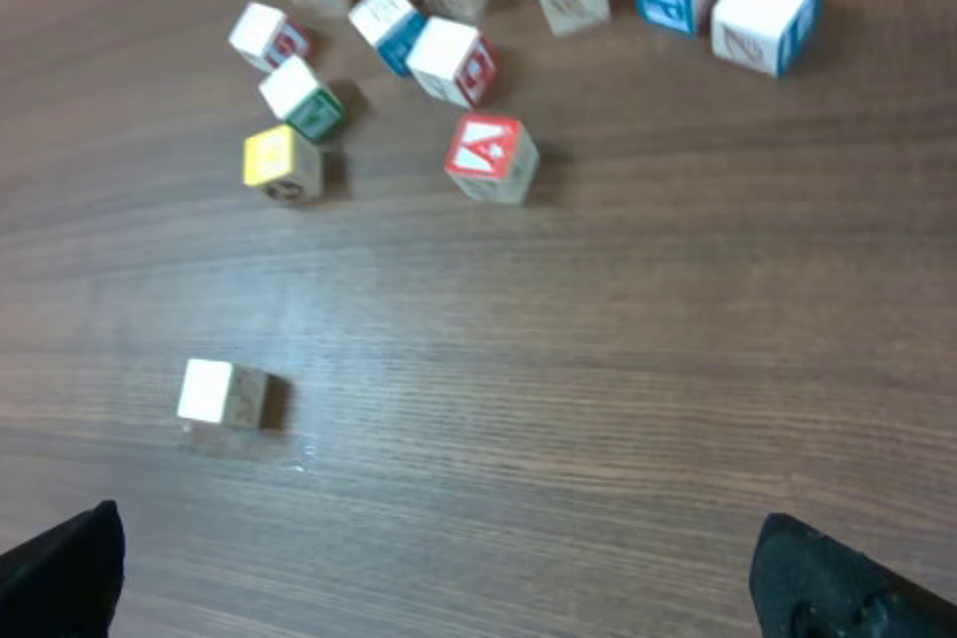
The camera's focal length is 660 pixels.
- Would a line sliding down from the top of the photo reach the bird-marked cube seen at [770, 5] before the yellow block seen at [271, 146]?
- Yes
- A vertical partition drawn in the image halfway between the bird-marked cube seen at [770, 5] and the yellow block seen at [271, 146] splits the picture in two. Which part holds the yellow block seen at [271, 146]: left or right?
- Left
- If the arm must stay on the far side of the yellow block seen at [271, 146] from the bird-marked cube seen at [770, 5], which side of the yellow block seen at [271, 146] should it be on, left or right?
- Left
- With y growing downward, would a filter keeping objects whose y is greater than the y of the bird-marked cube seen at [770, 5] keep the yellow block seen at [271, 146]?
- Yes
